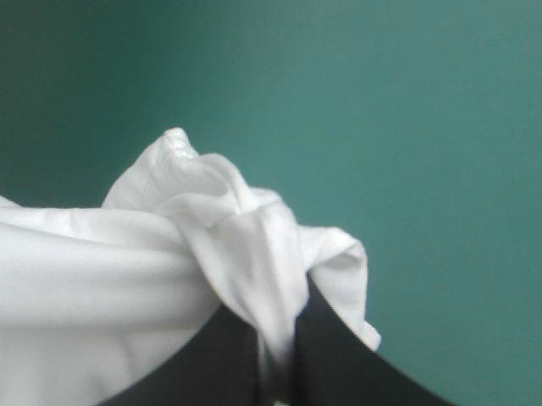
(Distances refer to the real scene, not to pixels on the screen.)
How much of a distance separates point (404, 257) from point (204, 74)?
136mm

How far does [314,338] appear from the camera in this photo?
0.080 m

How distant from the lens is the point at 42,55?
0.699 feet

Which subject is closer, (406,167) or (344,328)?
(344,328)

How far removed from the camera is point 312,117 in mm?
216

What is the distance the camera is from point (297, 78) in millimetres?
221

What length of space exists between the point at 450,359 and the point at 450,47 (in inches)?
6.33

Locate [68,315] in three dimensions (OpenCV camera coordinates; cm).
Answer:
(-6.2, 4.0, 12.9)

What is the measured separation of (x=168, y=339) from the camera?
132 millimetres

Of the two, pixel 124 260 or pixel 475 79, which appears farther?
pixel 475 79

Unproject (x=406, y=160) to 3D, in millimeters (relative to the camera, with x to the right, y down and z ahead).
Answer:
(70, -12, 214)

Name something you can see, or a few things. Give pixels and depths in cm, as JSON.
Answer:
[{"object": "cloth", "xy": [253, 271], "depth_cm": 9.7}]

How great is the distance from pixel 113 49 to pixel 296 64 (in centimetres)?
9.5

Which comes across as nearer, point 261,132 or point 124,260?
point 124,260

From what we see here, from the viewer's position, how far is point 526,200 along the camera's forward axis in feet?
0.697

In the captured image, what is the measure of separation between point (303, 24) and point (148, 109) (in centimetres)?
9.5

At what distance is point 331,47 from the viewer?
0.745 ft

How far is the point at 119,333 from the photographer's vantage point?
5.21 inches
